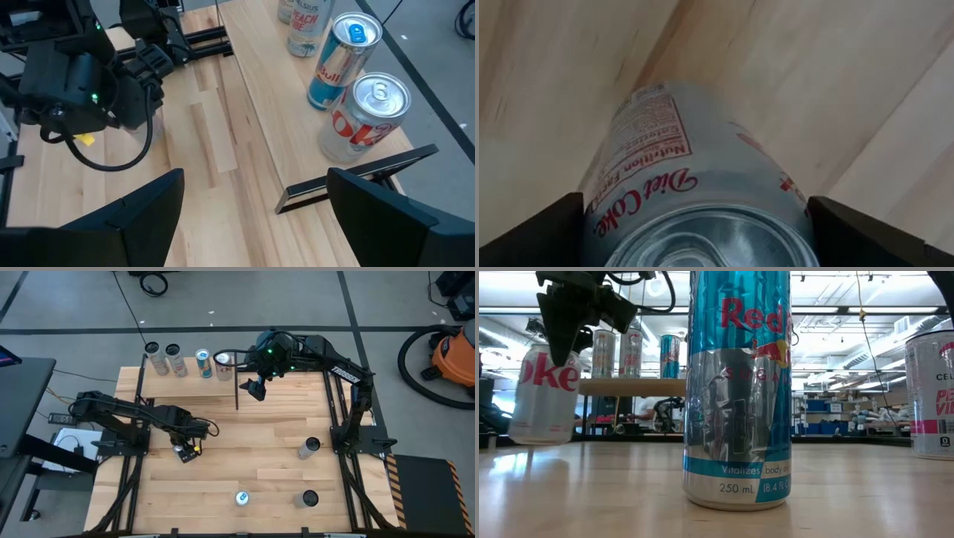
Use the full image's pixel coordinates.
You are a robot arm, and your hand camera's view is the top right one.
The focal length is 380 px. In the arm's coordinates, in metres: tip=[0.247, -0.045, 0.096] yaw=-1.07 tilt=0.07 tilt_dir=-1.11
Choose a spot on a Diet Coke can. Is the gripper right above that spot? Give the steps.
Diet Coke can: pixel (698, 253)
Going straight down, the gripper lands at: (705, 217)
Offset right in the picture ≈ -0.006 m
Offset up in the picture ≈ 0.003 m
Picture right, in the arm's axes = (cos(yaw), sin(yaw)) = (cos(-1.07), sin(-1.07)) = (0.480, -0.877)
Picture up, in the arm's axes = (-sin(yaw), cos(yaw)) = (0.877, 0.480)
Move = offset right × picture right + offset up × picture up = -0.006 × (0.480, -0.877) + 0.003 × (0.877, 0.480) = (0.000, 0.007) m
New position = tip + move = (0.247, -0.045) + (0.000, 0.007) = (0.247, -0.038) m
Distance to move = √(0.000² + 0.007²) = 0.007 m
Lined up (within 0.02 m)? 0.007 < 0.02, so yes
